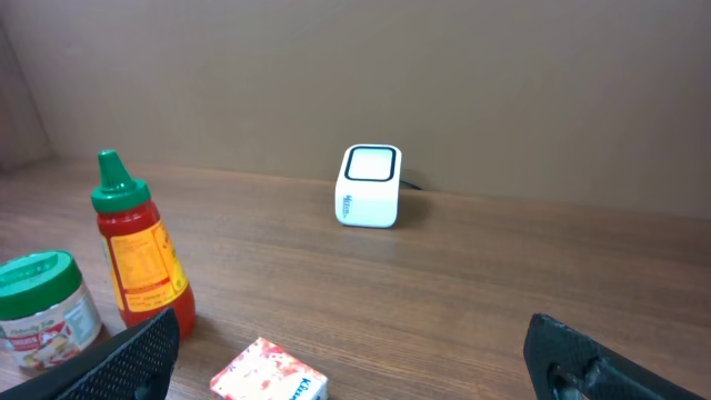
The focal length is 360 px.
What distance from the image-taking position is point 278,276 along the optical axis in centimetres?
43.0

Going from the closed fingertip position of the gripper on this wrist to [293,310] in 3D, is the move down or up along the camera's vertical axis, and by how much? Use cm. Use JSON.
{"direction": "down", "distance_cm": 8.1}

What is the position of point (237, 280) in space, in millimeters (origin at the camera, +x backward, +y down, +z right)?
(-423, 96, -135)

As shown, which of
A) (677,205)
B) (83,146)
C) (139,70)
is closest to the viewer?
(677,205)

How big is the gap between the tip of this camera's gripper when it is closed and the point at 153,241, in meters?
0.264

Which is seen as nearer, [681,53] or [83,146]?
[681,53]

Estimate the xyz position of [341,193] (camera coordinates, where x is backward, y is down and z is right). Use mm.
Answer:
(-518, -7, -15)

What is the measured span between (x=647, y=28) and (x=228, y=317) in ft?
2.000

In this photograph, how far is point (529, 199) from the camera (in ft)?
1.946

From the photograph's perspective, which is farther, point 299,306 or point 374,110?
point 374,110

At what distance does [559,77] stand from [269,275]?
47.7 cm

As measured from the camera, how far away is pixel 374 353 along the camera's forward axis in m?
0.321

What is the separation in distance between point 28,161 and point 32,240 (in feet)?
1.594

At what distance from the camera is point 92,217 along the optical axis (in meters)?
0.584

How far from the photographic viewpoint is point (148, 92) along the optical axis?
0.740 m

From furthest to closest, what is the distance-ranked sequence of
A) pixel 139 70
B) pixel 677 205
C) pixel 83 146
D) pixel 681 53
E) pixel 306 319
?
pixel 83 146, pixel 139 70, pixel 677 205, pixel 681 53, pixel 306 319

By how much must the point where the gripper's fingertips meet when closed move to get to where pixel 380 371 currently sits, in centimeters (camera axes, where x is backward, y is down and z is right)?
(-20.9, 11.2, 2.4)

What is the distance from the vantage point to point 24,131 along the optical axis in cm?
84.7

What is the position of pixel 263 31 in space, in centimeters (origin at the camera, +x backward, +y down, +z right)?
(-60.9, -28.4, -15.0)

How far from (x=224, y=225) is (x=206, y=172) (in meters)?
0.256

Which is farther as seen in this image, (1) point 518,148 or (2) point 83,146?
(2) point 83,146

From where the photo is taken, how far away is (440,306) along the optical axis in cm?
37.5

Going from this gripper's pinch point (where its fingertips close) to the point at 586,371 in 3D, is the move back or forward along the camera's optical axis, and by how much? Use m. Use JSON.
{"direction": "back", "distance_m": 0.024}

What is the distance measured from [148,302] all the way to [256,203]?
0.318 meters

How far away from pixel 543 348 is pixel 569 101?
0.534 m

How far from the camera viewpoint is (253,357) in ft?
0.931

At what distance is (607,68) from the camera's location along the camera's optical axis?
484 mm
